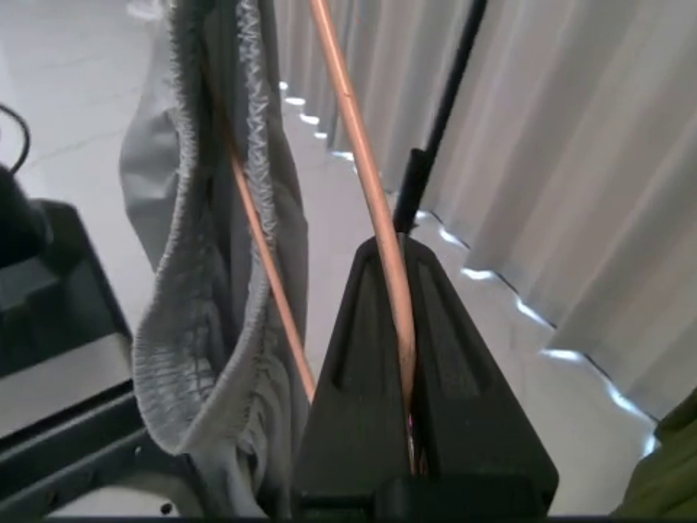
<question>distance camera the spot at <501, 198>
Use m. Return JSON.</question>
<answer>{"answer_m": 1.545}</answer>
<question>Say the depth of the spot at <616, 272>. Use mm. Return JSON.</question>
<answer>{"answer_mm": 1301}</answer>
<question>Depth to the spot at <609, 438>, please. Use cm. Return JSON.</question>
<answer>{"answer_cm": 131.4}</answer>
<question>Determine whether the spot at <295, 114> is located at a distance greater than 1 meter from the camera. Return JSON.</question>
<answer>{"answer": true}</answer>
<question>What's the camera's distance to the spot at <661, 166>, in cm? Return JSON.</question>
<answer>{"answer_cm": 115.8}</answer>
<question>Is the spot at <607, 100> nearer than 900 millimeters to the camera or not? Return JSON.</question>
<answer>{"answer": false}</answer>
